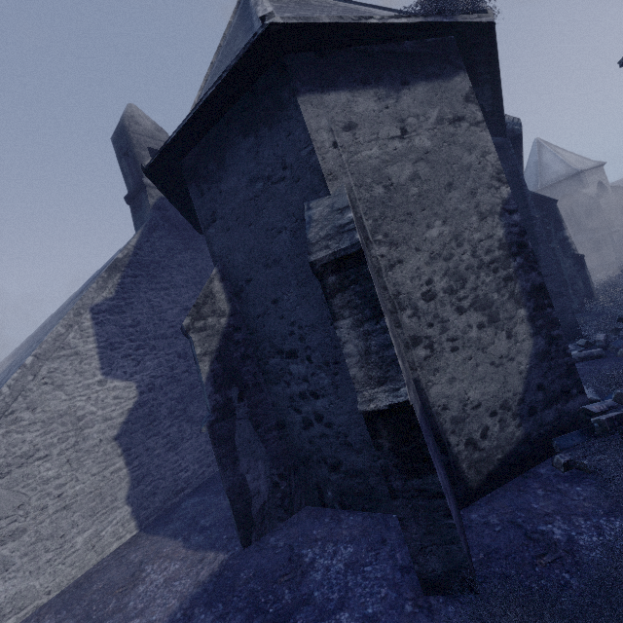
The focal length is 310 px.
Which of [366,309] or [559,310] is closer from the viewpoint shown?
[366,309]

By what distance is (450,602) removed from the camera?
3.08m

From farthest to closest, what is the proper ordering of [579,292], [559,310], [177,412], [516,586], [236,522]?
1. [579,292]
2. [559,310]
3. [177,412]
4. [236,522]
5. [516,586]

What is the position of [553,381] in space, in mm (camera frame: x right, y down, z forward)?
(4083, 1175, 5258)

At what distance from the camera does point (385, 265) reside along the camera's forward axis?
478cm

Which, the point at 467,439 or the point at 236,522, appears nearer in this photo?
the point at 467,439

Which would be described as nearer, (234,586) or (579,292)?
(234,586)

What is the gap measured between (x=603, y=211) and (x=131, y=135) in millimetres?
31277

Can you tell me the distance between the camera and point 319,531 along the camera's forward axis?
523 centimetres

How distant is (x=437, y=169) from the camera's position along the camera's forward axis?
17.0ft

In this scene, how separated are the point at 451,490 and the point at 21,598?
7.81m

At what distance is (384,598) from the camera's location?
3.68 m

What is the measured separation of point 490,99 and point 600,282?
13960 millimetres

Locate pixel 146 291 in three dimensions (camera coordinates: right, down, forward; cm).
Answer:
(-496, -60, 936)

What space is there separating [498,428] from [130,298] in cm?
932

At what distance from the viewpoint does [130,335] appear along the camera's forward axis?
8594 mm

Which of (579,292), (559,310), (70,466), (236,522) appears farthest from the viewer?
(579,292)

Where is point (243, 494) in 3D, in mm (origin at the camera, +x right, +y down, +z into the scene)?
(-1215, 3278, 5594)

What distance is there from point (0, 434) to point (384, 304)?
765 cm

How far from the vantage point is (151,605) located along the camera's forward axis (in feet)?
15.9

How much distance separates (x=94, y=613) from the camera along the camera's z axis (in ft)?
16.8

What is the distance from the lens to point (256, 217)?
5.57 meters

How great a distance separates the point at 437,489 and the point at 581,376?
653 cm
